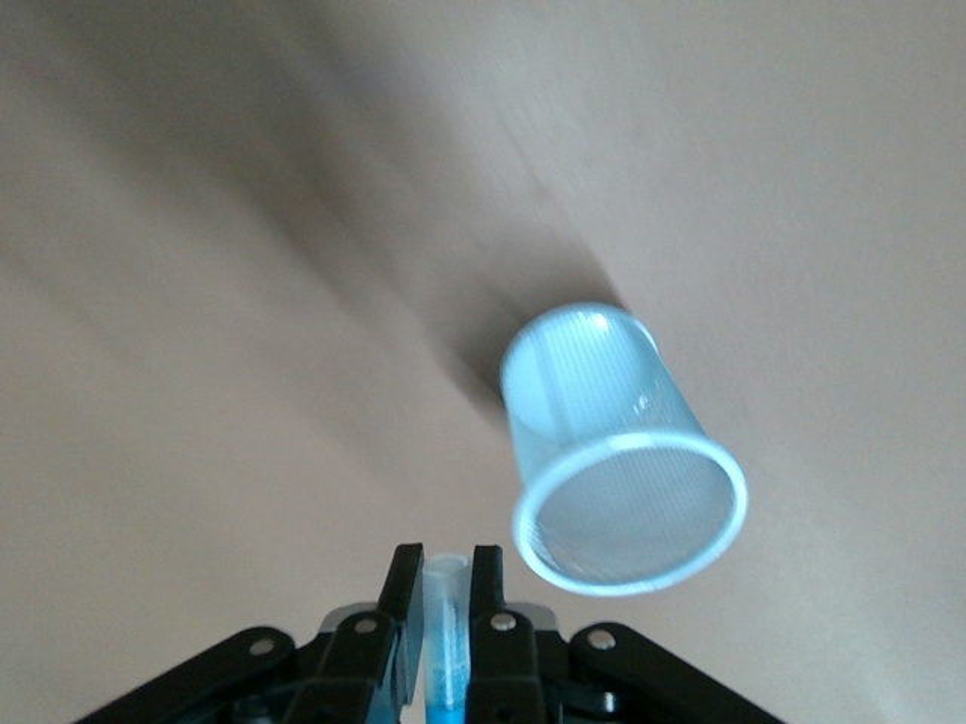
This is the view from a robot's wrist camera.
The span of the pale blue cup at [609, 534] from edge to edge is 7.9cm.
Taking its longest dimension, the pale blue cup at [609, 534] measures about 12.7cm.
